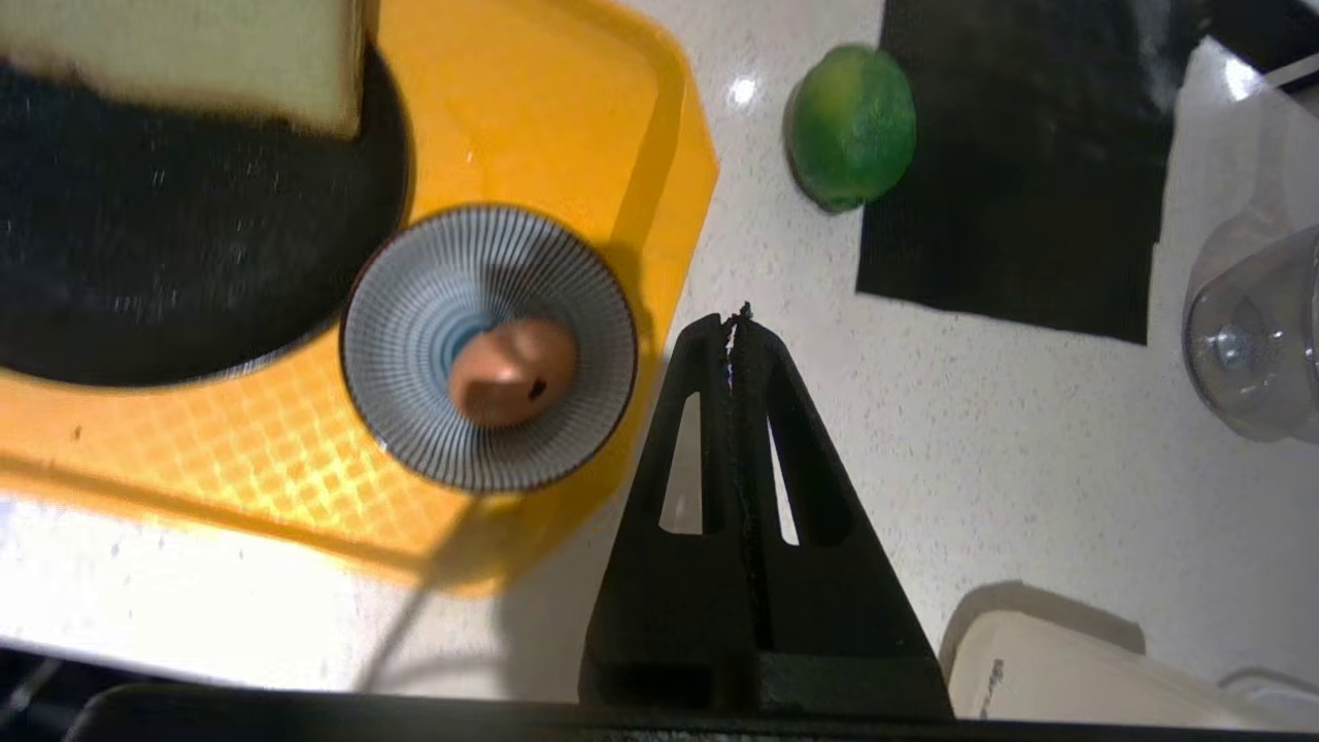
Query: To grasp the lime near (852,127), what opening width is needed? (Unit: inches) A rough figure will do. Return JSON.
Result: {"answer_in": 3}
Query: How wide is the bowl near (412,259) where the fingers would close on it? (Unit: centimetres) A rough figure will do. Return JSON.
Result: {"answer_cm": 12}
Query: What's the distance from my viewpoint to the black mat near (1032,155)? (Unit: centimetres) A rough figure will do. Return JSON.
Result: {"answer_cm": 45}
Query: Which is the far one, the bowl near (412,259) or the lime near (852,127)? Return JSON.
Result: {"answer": "lime"}
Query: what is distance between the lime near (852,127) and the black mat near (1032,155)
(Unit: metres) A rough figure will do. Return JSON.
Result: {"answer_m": 0.19}
